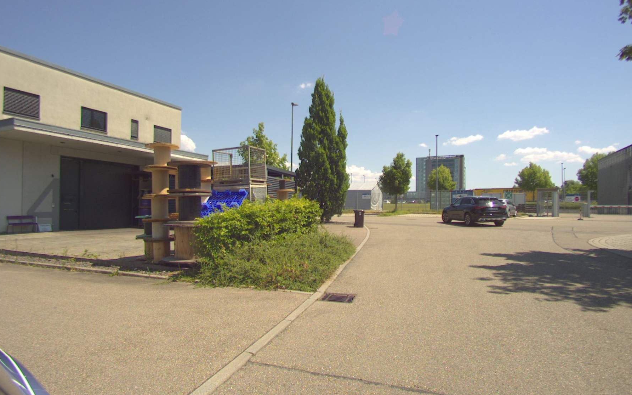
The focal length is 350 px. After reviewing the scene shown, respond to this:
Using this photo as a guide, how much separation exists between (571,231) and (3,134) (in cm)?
2553

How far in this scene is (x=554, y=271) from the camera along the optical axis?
6.95 m

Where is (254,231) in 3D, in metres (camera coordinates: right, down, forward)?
(-1.34, 0.71, 7.60)

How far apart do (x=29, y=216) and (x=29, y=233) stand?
4.18 feet

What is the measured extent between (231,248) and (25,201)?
56.9 ft

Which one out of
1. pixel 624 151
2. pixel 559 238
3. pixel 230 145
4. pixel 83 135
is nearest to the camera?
pixel 230 145

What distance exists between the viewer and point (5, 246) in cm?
1209

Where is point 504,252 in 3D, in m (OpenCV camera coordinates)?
(4.84, 1.38, 9.28)

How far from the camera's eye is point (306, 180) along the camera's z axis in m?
22.4

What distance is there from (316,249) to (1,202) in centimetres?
1829

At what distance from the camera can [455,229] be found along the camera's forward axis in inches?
644

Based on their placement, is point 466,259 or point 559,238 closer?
point 466,259

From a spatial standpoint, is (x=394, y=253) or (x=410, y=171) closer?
(x=394, y=253)

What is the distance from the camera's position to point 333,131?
22.4m

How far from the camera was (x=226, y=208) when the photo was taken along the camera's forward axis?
296 inches

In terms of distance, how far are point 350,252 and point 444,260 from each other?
2211 mm

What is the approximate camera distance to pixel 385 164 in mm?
36012

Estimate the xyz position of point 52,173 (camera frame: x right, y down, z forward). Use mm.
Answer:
(-14654, -1277, 19055)

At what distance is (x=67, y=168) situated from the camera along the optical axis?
20.2 metres

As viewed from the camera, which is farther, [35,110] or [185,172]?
[35,110]

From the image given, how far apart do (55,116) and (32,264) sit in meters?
14.0

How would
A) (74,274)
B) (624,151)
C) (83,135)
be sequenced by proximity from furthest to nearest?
(624,151) > (83,135) > (74,274)

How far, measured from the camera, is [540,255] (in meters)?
8.83
